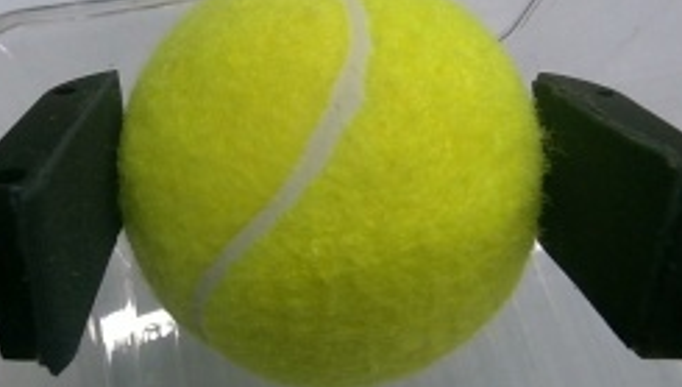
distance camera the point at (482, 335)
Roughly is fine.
17 cm
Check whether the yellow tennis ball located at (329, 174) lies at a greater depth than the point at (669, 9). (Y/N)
N
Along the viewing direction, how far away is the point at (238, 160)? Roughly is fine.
7 cm
